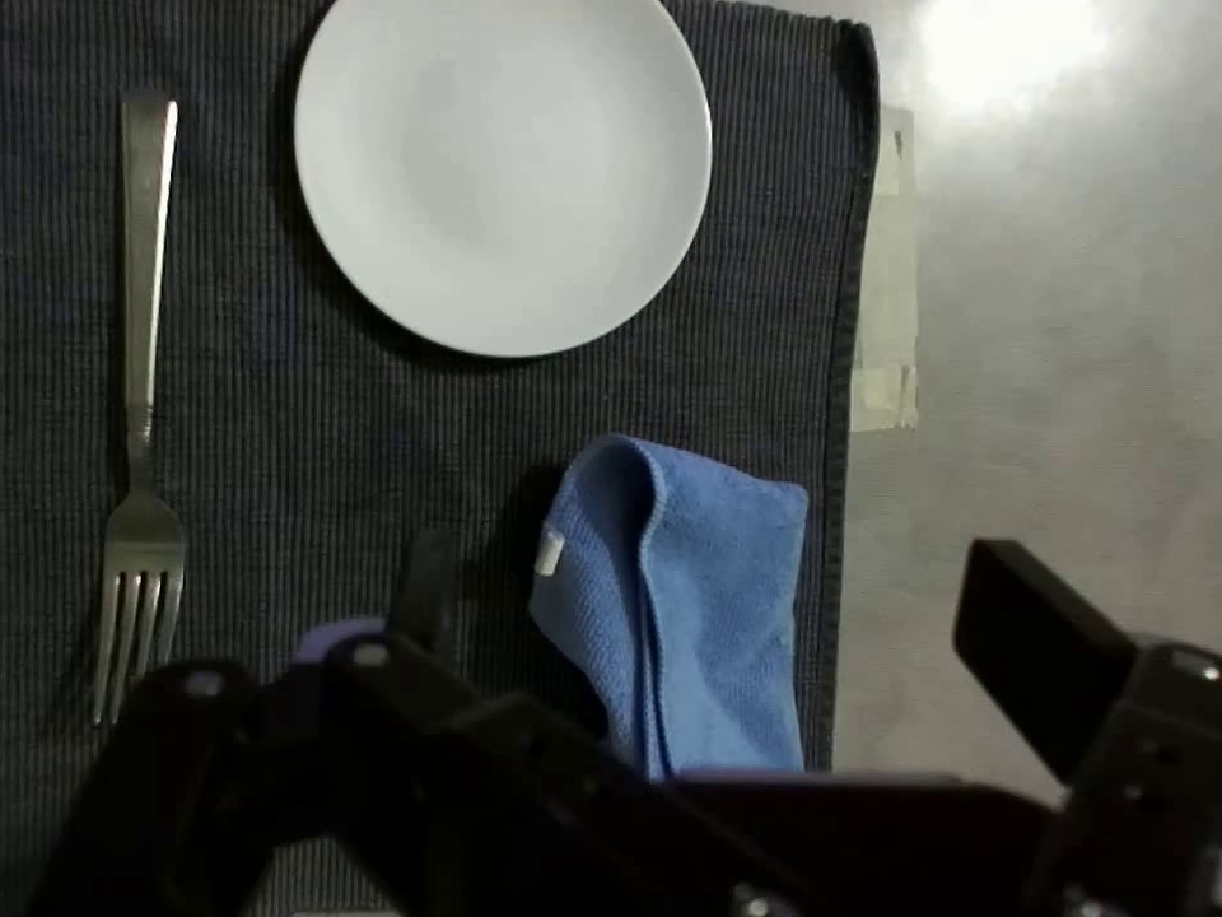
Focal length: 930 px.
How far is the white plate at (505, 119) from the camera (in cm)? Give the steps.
Actual size: about 13.7 cm
Edge pixels: (301, 178), (708, 178)
Apparent size = 708 - 301 = 407 px
Distance from the camera = focal length * actual size / apparent size = 930 * 13.7 / 407 = 31.3 cm
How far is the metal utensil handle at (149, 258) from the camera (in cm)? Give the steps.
Actual size: about 12.6 cm
Edge pixels: (149, 93), (149, 488)
Apparent size = 488 - 93 = 395 px
Distance from the camera = focal length * actual size / apparent size = 930 * 12.6 / 395 = 29.7 cm
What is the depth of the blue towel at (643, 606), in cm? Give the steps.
Actual size: about 9.1 cm
Edge pixels: (530, 605), (791, 609)
Apparent size = sqrt((791 - 530)^2 + (609 - 605)^2) = 261 px
Distance from the camera = focal length * actual size / apparent size = 930 * 9.1 / 261 = 32.4 cm
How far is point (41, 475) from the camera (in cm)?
30.2
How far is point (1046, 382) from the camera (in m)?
0.367
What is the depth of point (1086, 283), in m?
0.367
